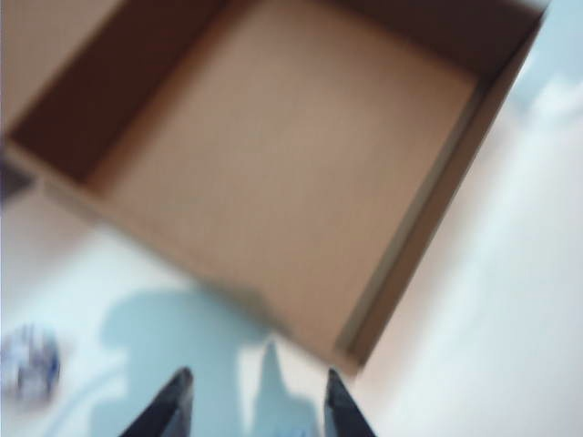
Question: Checking: how far is the spot at pixel (378, 77) from my camera right now in m?
Answer: 0.275

Question: Checking: how far is the box floor at (272, 155) from my camera right now in m?
Answer: 0.257

Question: Checking: how far is the spot at pixel (424, 288) from my camera right now in m?
Answer: 0.237

Question: Checking: how far is the spot at pixel (347, 95) from my camera right now in m?
Answer: 0.271

Question: Checking: how far is the spot at pixel (243, 193) from my camera right now in m?
Answer: 0.249

Question: Checking: how far is the spot at pixel (53, 182) from my camera right now in m?
Answer: 0.187

